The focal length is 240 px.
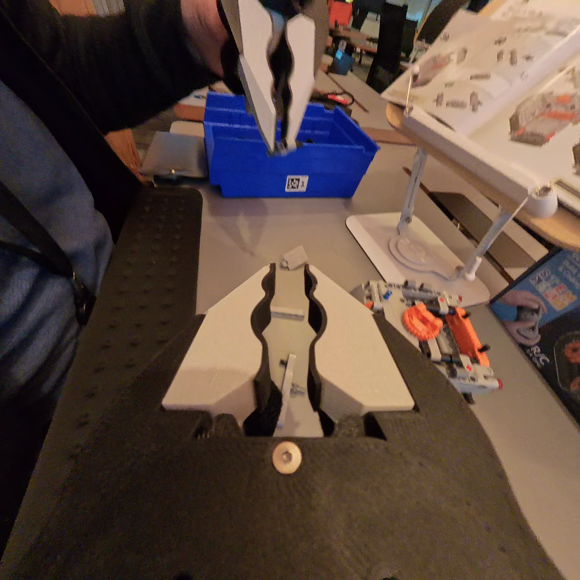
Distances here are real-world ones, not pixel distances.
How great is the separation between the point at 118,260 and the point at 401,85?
0.459 meters

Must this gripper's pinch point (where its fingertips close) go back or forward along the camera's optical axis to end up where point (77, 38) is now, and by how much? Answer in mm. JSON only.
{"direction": "forward", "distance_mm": 108}

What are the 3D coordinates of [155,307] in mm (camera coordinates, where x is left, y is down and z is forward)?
(144, 19, 259)

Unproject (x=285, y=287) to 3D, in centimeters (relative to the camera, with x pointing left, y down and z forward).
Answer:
(0.6, -0.4, 33.2)

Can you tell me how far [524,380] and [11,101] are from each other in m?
0.588

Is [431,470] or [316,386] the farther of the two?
[316,386]

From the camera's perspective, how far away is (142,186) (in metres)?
0.388

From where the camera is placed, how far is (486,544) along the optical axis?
3.9cm

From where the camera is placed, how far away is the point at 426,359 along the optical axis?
3.01 inches

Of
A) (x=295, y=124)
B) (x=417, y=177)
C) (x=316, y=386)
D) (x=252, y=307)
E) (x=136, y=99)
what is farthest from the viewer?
(x=417, y=177)

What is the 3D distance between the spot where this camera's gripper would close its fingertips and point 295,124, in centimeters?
13.9

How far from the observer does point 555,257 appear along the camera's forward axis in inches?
11.34

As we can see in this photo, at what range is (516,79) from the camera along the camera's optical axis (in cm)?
25.3

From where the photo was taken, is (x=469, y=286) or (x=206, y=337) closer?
(x=206, y=337)

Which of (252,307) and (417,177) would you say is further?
(417,177)

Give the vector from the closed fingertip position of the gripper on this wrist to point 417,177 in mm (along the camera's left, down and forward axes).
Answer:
(-200, -162, 230)

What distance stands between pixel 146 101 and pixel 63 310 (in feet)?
0.836

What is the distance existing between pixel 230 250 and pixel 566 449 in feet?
1.479

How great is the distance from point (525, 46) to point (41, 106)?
48.7cm

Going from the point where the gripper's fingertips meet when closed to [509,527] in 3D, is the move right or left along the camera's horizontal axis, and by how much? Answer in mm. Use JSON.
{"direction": "right", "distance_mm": 39}

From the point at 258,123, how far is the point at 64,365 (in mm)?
284

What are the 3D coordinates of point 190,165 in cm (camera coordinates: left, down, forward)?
(18.5, -23.2, 45.3)

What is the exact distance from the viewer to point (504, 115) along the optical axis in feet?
0.841

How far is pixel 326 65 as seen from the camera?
4.312 feet

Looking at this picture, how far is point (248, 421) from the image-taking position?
0.224 metres

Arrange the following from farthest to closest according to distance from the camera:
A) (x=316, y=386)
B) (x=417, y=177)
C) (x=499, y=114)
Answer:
(x=417, y=177) → (x=499, y=114) → (x=316, y=386)

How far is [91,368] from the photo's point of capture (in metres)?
0.213
